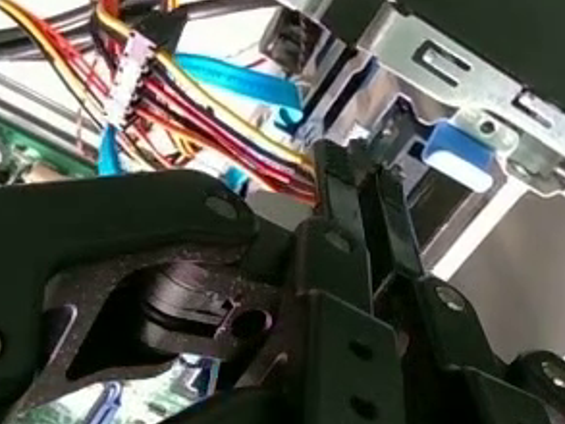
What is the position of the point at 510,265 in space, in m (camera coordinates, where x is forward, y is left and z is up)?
(0.288, -0.087, -0.020)

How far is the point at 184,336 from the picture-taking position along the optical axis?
0.111 meters

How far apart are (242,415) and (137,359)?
0.028 m

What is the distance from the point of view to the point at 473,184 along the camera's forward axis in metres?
0.180

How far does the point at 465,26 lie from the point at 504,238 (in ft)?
0.544

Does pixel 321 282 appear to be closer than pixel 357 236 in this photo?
Yes

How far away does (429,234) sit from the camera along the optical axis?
0.197 meters

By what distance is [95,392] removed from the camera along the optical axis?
408mm

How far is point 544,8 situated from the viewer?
149 mm

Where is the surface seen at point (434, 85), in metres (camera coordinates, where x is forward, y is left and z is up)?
(0.161, -0.032, 0.026)

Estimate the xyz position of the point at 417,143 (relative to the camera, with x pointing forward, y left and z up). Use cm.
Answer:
(18.5, -3.3, 1.6)

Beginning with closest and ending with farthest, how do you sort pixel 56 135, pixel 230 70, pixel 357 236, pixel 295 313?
1. pixel 295 313
2. pixel 357 236
3. pixel 230 70
4. pixel 56 135

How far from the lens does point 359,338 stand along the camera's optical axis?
9.4 cm

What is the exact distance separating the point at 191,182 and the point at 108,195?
0.66 inches

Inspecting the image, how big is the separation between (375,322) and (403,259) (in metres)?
0.039

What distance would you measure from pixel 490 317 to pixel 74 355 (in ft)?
0.706

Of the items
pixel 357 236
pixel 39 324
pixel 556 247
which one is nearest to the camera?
pixel 39 324

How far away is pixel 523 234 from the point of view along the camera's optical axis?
28.8 cm

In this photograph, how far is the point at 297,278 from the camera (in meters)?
0.112

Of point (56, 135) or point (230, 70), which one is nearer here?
point (230, 70)

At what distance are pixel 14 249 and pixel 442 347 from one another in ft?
0.206

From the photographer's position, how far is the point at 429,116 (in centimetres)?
17.9

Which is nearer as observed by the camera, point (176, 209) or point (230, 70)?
point (176, 209)
